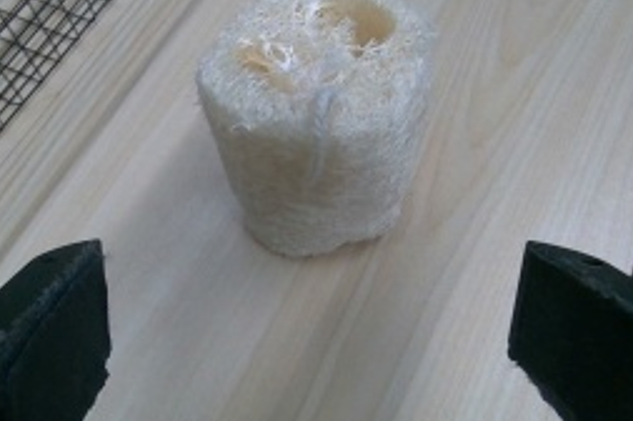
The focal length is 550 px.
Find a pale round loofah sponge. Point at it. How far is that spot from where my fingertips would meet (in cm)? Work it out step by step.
Where the fingertips would meet: pixel (309, 274), depth ≈ 11.4 cm
Pale round loofah sponge: pixel (316, 66), depth ≈ 13.7 cm
Ahead = object depth - fingertip depth = 13.7 - 11.4 = 2.3 cm
Right of the fingertips ≈ 0.4 cm
Down from the fingertips ≈ -5.1 cm
Total distance = sqrt(ahead^2 + right^2 + down^2) = sqrt(2.3^2 + 0.4^2 + (-5.1)^2) = 5.6 cm
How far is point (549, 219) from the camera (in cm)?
20.3
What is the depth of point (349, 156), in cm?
13.1
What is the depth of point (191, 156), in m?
0.221
